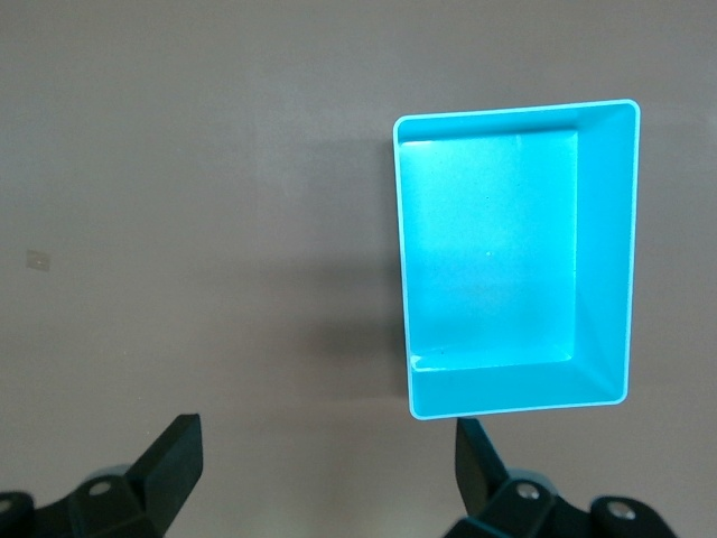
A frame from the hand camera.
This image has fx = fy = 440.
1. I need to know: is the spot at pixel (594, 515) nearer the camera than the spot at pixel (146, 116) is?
Yes.
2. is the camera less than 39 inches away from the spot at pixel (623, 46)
Yes.
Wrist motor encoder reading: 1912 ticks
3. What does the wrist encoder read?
1912 ticks
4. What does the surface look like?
It is a plain, smooth grey surface with a slight sheen.
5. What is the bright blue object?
An empty open bin
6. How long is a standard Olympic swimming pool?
50 metres
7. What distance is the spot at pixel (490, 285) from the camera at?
22 inches.
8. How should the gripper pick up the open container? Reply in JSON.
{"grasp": "pinch one side wall at the rim", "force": "gentle", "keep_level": true}
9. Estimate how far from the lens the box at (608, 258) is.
19 inches.
